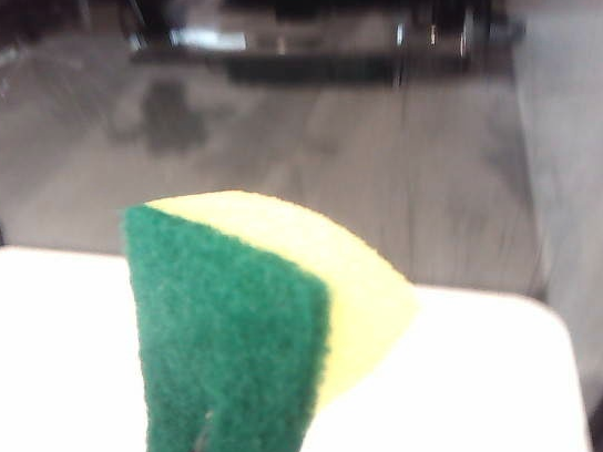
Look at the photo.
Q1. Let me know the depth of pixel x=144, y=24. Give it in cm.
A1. That's 107.5 centimetres.

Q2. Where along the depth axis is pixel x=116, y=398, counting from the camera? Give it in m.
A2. It's roughly 0.505 metres from the lens.

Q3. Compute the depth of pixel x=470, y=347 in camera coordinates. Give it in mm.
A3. Maybe 506 millimetres.

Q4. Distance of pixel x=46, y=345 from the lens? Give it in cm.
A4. Around 55.9 centimetres.

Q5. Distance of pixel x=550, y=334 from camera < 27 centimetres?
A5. No

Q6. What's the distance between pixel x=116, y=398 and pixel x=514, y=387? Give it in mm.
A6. Looks like 382 millimetres.

